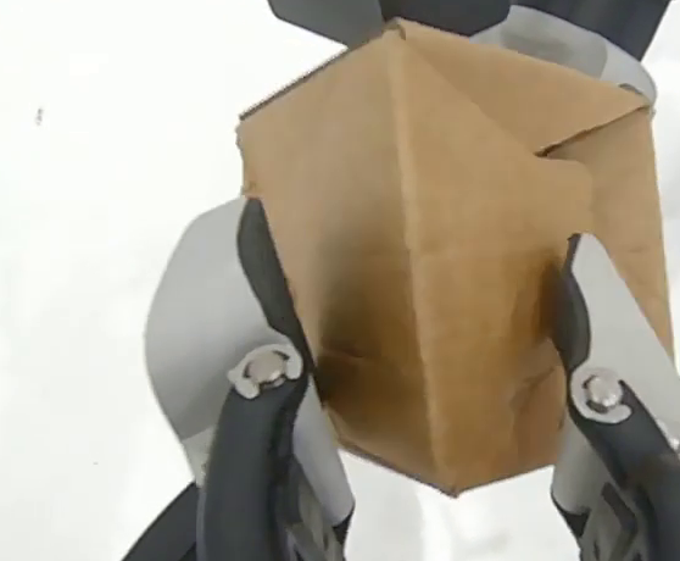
How far apart are the surface at (307, 445) and the surface at (354, 16) in real space, point to point (inches)?
Roughly 3.5 inches.
Would the surface at (307, 445) be farther from the viewpoint than the surface at (89, 453)? Return a boolean.
False
Who's farther from the camera here, the surface at (354, 16) or the surface at (193, 29)?
The surface at (193, 29).
Camera-wise, the surface at (57, 360) or the surface at (650, 450), which is closer?
The surface at (650, 450).
